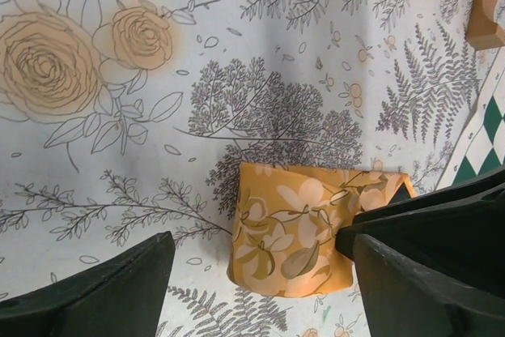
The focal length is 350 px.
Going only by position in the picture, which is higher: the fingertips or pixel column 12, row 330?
The fingertips.
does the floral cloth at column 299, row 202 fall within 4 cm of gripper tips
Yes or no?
Yes.
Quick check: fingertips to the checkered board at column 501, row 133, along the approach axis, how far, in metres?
0.211 m.
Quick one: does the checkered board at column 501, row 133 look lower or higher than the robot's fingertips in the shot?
Higher.
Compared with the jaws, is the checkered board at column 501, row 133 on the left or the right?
Right.
